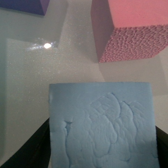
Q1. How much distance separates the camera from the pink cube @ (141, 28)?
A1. 93 mm or so.

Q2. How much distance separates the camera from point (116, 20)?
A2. 91 mm or so.

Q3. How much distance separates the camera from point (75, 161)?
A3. 68 mm or so.

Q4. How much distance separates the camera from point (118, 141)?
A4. 73 mm or so.

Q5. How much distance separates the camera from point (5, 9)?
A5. 161 mm or so.

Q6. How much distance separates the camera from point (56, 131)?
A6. 71 mm or so.

